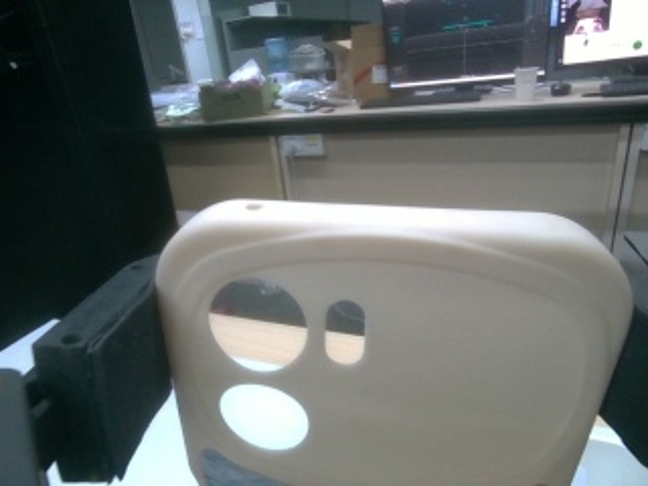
Looking at this photo, what's the depth of the phone case near (x=393, y=345)? (in centimetres)
Answer:
7.5 cm
Give the range difference of the surface at (x=586, y=126) relative to the surface at (x=341, y=264). (in centimetres)
Answer:
125.8 cm
Please tell me the depth of the surface at (x=71, y=51) as seen from the camera. (in centimetres)
Answer:
130.0 cm
Which has more distance from the camera: the surface at (x=193, y=327) or the surface at (x=43, y=244)?
Answer:
The surface at (x=43, y=244)
Taking depth into account, what's the distance between the phone case near (x=393, y=345) and the surface at (x=592, y=252)? (in centimetres)
Answer:
3.4 cm
Estimate depth: the surface at (x=412, y=387). (in centimetres)
Answer:
7.7 cm
Report the point-to-point distance between the surface at (x=412, y=387) and the surface at (x=71, y=51). (in centimetres)
Answer:
155.9 cm
What's the depth to the surface at (x=592, y=252)? (in centimetres)
Answer:
6.7 cm
